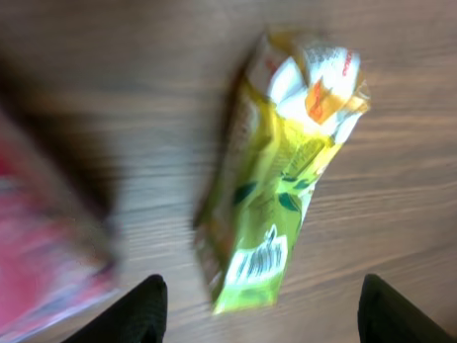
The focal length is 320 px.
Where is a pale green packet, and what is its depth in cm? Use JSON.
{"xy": [303, 103], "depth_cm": 12.3}
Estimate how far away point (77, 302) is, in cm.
13.9
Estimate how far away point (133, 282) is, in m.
0.219
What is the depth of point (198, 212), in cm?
19.8
